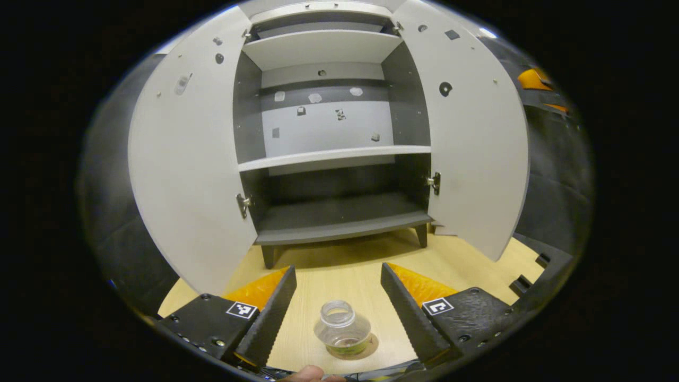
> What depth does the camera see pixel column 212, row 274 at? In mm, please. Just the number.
180
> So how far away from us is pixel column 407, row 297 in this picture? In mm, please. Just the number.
81
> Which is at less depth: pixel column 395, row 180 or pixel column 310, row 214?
pixel column 310, row 214
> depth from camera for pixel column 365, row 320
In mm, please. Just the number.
244
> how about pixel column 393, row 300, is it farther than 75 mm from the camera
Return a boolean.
True
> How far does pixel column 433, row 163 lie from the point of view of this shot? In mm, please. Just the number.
346
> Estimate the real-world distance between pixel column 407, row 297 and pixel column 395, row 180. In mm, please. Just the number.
541
